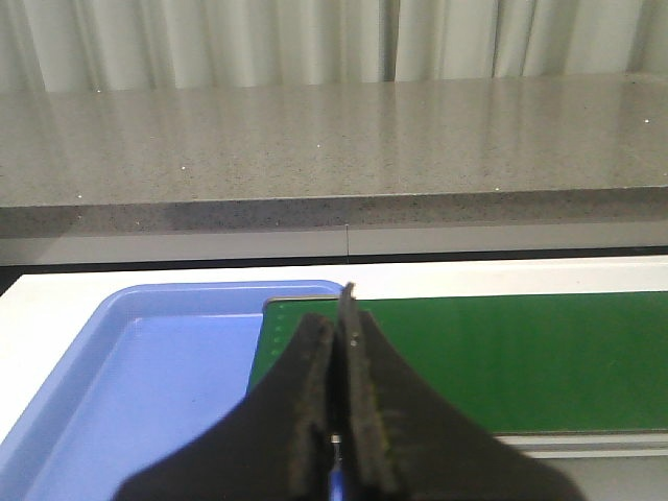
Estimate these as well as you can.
Does point [109, 192] appear closer to the camera than point [100, 47] in this picture?
yes
Where along the depth axis is point [380, 415], counting from the camera?
7 cm
Would you say point [412, 253] is behind point [579, 314], depth-wise, from the camera's view?
yes
Where along the depth axis is point [381, 88], counting from the camera?
114 cm
